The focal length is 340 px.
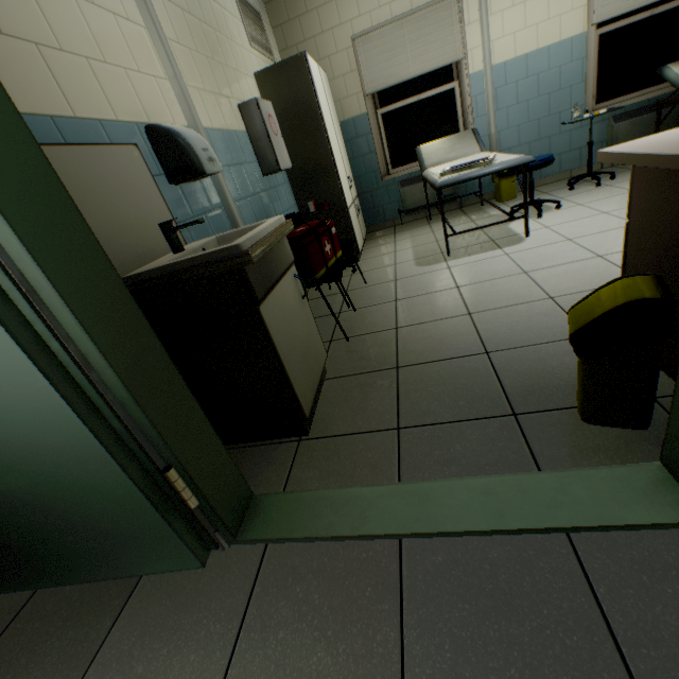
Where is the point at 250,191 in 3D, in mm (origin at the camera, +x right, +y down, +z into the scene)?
(-754, -1260, 2891)

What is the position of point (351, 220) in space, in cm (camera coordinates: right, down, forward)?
(14, -140, 399)

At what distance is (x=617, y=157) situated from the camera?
124 cm

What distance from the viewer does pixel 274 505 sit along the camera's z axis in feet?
4.51

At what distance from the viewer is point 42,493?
3.49 feet

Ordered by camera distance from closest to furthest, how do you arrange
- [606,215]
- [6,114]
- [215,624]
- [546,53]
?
[6,114] → [215,624] → [606,215] → [546,53]

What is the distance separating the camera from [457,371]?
181cm

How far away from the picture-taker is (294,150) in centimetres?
368

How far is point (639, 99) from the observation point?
4.21m

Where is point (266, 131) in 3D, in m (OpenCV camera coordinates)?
(-0.65, -1.85, 3.02)

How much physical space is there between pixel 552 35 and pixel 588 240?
319 centimetres

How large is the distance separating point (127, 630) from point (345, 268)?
141 inches

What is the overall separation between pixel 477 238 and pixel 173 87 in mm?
3011

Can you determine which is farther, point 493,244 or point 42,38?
point 493,244

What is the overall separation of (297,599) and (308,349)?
1091mm

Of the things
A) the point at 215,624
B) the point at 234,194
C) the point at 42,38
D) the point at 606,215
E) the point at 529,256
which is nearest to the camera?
the point at 215,624

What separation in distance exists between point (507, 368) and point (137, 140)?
220 centimetres

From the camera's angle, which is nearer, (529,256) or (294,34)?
(529,256)

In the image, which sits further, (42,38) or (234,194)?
(234,194)

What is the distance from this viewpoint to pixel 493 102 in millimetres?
4457

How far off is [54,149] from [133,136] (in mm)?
518

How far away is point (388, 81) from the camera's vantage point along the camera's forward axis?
4504mm

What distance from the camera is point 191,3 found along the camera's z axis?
2.52 m
